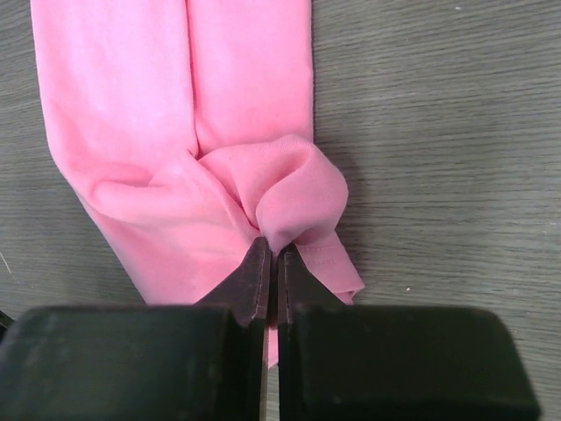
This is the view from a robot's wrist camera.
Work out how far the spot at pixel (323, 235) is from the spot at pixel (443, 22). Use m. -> 0.106 metres.
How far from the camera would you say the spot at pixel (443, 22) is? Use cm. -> 14.7 centimetres.
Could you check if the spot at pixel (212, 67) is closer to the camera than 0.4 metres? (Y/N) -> Y.
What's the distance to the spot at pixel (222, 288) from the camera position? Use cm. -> 9.2 centimetres.
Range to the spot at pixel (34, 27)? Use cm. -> 22.2 centimetres.
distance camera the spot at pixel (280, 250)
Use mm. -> 130 millimetres.
